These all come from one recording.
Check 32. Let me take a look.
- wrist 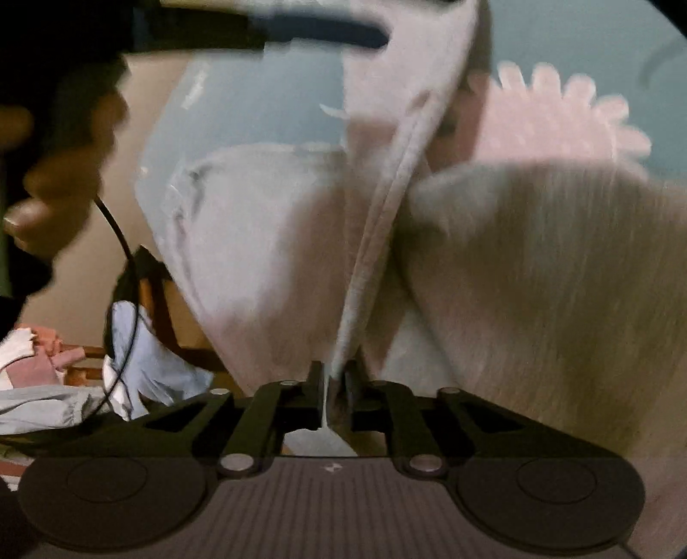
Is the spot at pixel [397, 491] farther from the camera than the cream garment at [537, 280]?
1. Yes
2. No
2
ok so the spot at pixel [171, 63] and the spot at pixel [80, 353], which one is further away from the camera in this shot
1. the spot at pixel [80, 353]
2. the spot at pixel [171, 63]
2
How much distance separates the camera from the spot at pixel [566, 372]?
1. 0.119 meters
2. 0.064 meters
1
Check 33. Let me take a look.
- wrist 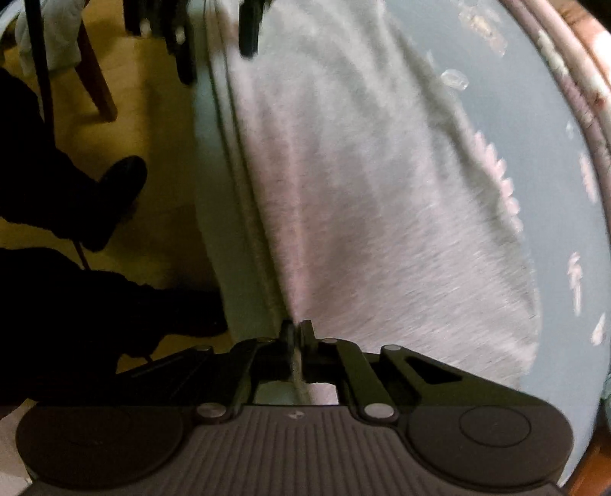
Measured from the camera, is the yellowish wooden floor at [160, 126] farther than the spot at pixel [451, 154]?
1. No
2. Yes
2
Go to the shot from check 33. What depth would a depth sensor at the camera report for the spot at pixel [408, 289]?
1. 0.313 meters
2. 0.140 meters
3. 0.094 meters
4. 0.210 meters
4
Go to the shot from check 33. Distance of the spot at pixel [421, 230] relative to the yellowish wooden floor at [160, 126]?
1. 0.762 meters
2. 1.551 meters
1
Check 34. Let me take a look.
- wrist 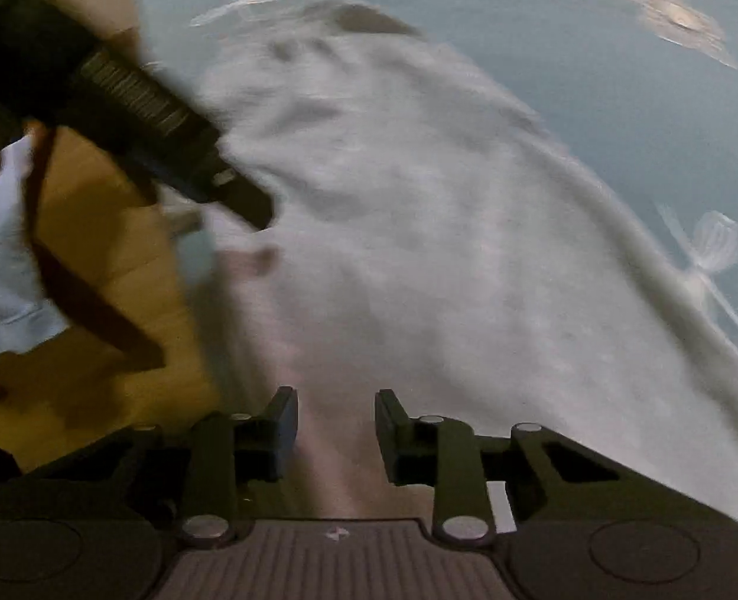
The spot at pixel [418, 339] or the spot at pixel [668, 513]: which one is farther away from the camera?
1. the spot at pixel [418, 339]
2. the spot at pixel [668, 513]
1
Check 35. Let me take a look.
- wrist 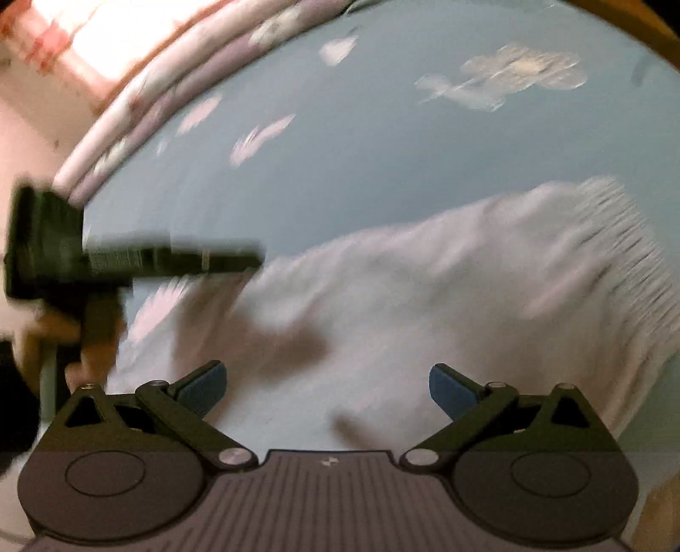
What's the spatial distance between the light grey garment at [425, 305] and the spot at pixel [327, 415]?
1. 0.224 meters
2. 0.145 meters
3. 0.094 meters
3
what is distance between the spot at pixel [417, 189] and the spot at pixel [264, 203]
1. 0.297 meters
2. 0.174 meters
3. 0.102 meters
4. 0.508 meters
2
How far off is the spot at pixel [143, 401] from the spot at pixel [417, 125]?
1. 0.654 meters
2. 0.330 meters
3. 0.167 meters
2
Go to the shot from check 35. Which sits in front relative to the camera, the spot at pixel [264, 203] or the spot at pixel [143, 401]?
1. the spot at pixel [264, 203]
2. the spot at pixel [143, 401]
2
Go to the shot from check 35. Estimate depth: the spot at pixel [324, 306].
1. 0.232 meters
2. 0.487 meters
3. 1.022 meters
1
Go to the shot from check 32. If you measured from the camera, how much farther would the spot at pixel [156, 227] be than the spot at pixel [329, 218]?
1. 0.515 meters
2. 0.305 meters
2
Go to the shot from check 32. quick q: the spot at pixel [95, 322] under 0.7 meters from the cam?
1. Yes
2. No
2
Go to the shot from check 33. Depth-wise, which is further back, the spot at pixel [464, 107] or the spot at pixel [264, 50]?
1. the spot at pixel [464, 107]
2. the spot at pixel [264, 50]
1
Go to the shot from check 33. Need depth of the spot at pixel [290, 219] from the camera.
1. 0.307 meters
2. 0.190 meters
2
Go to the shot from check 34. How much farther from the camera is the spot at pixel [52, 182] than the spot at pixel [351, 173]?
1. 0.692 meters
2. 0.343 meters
1
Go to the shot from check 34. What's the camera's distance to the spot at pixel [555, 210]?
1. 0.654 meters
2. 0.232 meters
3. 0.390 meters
2
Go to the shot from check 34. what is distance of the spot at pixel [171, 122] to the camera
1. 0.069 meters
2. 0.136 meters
2
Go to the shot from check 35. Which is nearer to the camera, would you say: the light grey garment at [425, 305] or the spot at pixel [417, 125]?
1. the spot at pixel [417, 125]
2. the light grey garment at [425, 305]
2
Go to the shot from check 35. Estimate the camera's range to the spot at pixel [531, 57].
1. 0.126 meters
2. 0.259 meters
2
